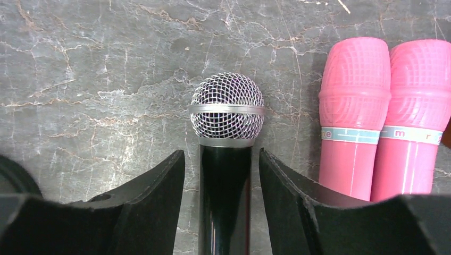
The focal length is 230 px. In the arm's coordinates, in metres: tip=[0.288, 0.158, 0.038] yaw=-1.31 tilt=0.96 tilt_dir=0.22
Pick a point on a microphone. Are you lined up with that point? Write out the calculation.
Microphone: at (418, 114)
Spot straight below the gripper: (221, 154)
Gap right in the image ≈ 0.124 m
Gap up in the image ≈ 0.025 m
Image right, in the arm's axes = (cos(yaw), sin(yaw)) = (cos(-1.31), sin(-1.31)) = (0.258, -0.966)
Image up, in the arm's axes = (-sin(yaw), cos(yaw)) = (0.966, 0.258)
Move = gap right * image right + gap up * image up = 0.124 * (0.258, -0.966) + 0.025 * (0.966, 0.258) = (0.056, -0.113) m
Goal = tip + move = (0.288, 0.158) + (0.056, -0.113) = (0.344, 0.045) m
Length of the move = sqrt(0.056^2 + (-0.113)^2) = 0.126 m
Lined up (within 0.02 m)? 0.126 >= 0.02, so no
